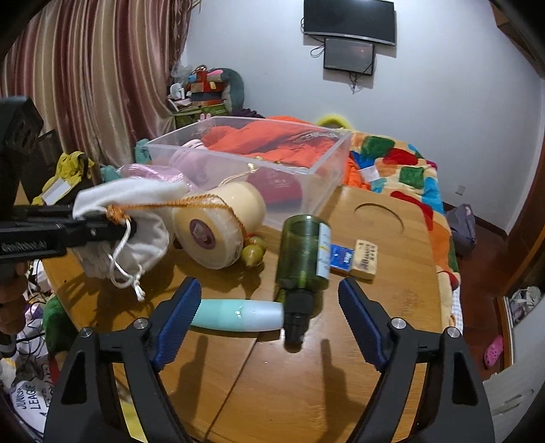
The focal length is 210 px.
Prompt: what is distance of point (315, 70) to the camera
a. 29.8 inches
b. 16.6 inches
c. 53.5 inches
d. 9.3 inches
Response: c.

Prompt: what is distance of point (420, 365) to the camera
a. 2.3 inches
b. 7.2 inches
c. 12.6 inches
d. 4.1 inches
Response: d.

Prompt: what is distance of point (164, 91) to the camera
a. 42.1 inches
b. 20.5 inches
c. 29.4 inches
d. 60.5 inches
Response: d.

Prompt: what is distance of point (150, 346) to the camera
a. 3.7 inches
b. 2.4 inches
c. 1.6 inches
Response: b.

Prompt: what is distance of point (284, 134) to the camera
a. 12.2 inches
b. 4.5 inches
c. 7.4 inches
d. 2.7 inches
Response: a.

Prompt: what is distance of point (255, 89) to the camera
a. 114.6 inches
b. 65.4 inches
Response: b.

